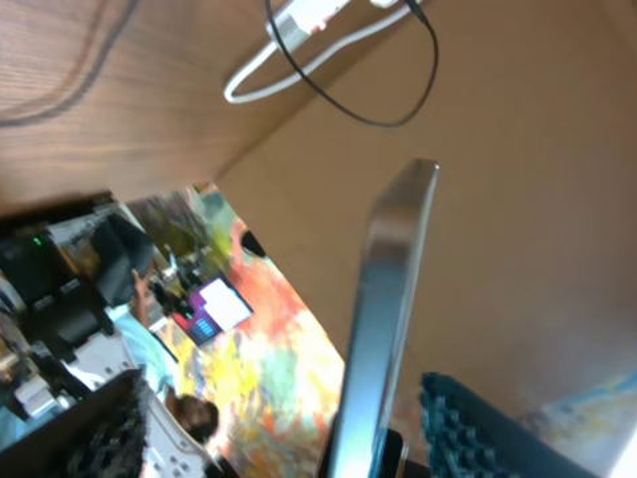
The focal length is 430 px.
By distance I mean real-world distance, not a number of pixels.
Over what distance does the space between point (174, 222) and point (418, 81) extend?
1895 mm

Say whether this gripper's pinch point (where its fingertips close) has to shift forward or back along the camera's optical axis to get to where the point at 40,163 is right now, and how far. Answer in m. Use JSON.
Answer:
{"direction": "forward", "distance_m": 0.300}

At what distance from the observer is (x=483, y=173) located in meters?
0.820

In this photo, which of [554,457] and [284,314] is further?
[284,314]

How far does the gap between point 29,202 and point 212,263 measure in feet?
7.196

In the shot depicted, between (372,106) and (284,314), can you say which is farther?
(284,314)

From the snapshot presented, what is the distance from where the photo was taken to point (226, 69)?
47.5 cm

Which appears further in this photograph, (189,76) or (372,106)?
(372,106)

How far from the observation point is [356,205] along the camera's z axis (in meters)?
0.904

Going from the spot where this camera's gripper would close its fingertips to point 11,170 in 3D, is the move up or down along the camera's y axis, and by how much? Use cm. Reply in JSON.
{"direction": "up", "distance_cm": 9.6}

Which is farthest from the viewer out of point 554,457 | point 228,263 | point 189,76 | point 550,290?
point 228,263

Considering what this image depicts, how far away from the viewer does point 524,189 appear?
80.6 cm

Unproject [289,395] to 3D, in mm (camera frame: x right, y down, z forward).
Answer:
(-200, 1075, 2953)

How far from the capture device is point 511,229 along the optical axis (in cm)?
83.1

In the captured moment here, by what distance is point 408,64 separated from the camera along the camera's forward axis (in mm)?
803

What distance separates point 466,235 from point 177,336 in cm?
254.9

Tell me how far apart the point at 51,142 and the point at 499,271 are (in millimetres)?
783

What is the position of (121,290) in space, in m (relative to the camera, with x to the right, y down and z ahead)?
(-0.780, 0.202, 1.654)

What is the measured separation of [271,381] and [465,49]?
2.607m

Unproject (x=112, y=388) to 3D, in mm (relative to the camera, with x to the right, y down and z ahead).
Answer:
(-39, 28, 79)

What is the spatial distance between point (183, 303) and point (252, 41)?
6.493ft

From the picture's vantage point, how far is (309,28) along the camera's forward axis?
458mm

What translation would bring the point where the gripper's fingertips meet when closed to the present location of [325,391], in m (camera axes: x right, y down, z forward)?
(0.052, 0.984, 2.788)

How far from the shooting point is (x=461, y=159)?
0.824 meters

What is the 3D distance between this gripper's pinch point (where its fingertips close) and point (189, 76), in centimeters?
41.1

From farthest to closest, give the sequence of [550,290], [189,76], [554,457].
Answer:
[550,290]
[189,76]
[554,457]

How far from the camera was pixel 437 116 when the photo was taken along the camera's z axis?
81.5 centimetres
